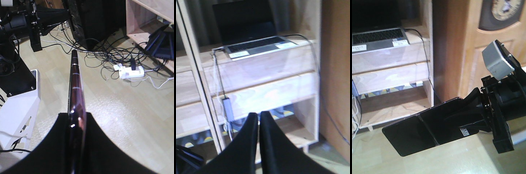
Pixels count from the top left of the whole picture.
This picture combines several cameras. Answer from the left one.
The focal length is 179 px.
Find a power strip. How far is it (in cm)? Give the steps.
Location: (132, 71)
Opposite edges: (119, 72), (144, 72)
Size in pixels = 144 - 119 = 25 px
True size ≈ 18.7 cm
Distance = focal length × true size / size in pixels = 179 × 18.7 / 25 = 133.9 cm
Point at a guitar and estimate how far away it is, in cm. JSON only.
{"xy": [75, 80], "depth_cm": 13.8}
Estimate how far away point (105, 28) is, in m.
1.641
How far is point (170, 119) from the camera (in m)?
1.144
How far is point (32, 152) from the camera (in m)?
0.072
